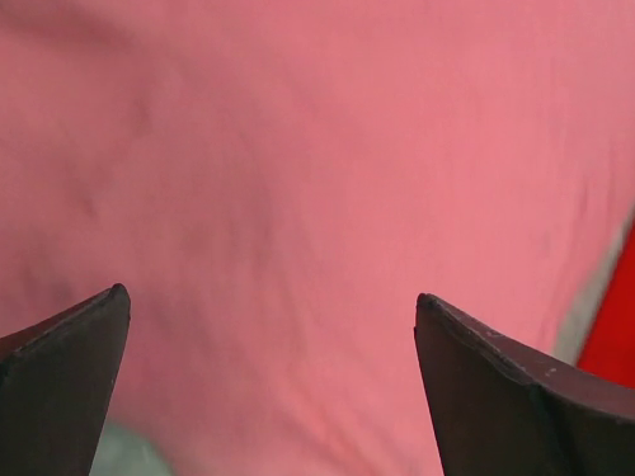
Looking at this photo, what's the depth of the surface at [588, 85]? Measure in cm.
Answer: around 49.3 centimeters
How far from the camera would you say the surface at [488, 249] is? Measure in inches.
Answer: around 16.8 inches
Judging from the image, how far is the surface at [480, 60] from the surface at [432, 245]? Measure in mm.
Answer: around 146 millimeters
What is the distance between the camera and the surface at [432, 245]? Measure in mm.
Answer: around 380 millimeters
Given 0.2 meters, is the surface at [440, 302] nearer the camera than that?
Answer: yes
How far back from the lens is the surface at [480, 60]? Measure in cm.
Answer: around 38.4 centimeters
